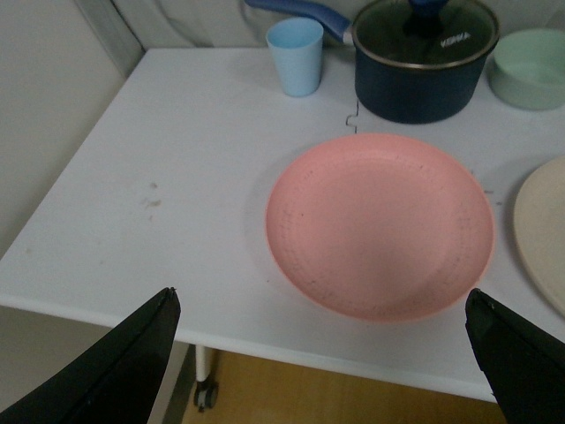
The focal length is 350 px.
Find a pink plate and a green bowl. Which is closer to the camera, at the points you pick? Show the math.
Pink plate: at (380, 225), depth ~ 38.5 cm
Green bowl: at (530, 57), depth ~ 48.2 cm
Compare the depths: 38.5 < 48.2
Answer: pink plate
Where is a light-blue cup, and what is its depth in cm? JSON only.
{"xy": [295, 55], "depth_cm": 46.0}
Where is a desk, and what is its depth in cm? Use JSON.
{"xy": [168, 168], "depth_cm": 48.2}
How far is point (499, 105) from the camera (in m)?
0.465
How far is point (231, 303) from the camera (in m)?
0.361
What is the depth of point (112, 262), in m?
0.407
